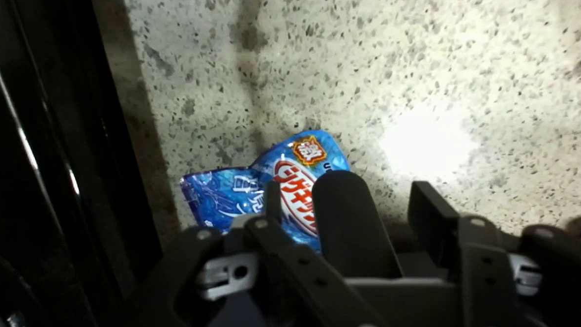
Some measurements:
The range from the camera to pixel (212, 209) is 0.246 meters.
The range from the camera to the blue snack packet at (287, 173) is 0.235 meters.
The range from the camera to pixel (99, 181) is 0.207 meters.
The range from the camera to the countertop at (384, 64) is 0.225 meters.
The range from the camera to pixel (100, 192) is 0.209 meters.
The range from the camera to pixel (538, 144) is 0.247 meters.
